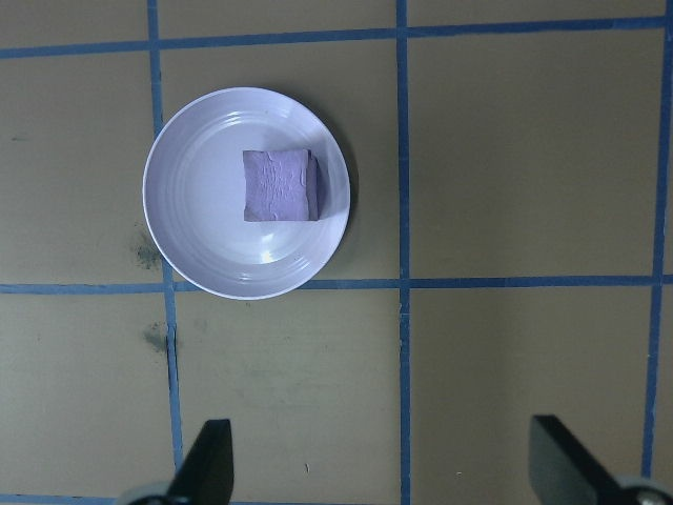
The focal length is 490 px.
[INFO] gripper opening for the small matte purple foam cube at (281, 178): 6.0 centimeters.
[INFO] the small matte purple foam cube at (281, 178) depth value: 41.6 centimeters.
